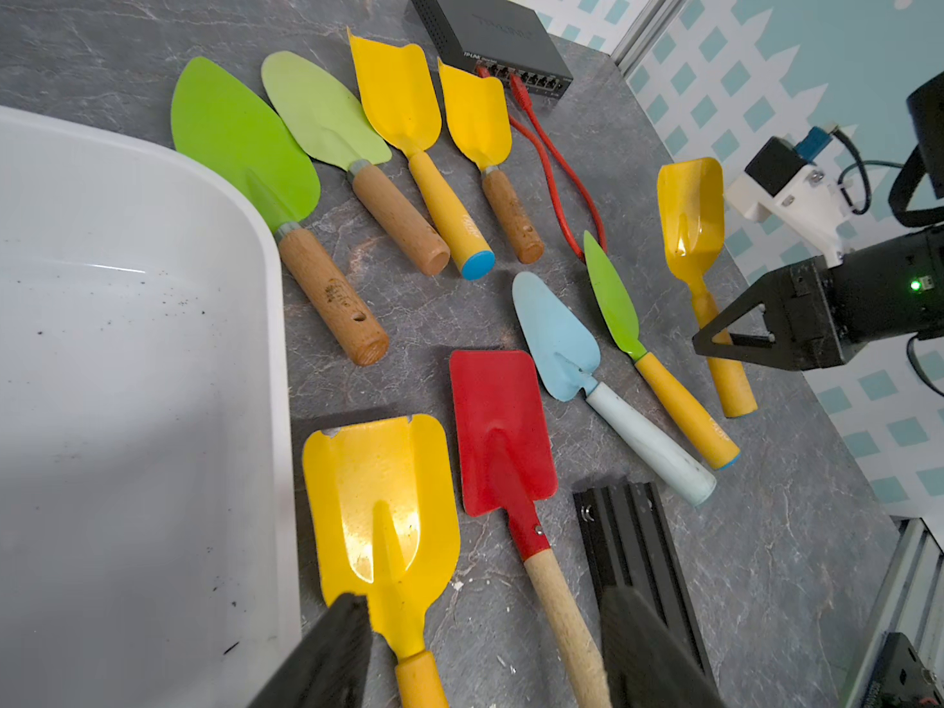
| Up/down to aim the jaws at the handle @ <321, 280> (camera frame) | Up. |
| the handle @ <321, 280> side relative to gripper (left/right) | Left. |
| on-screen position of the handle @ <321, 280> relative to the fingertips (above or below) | Above. |
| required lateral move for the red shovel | Right. |
